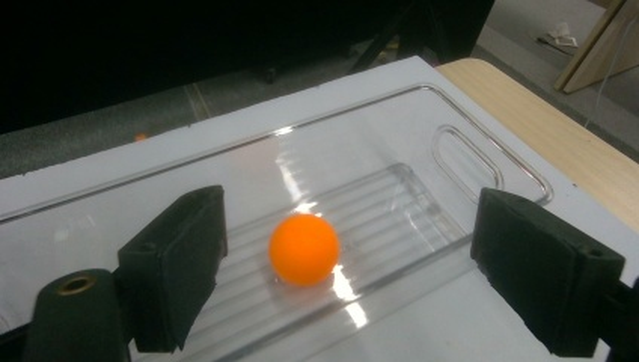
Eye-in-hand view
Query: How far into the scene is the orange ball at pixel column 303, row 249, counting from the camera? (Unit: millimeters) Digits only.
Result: 175
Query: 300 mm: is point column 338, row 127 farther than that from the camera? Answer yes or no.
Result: no
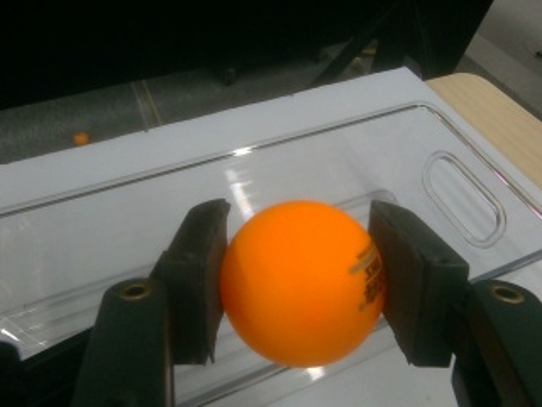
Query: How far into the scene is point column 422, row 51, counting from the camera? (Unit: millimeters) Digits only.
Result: 1203
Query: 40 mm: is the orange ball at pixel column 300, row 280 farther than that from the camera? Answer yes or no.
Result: yes
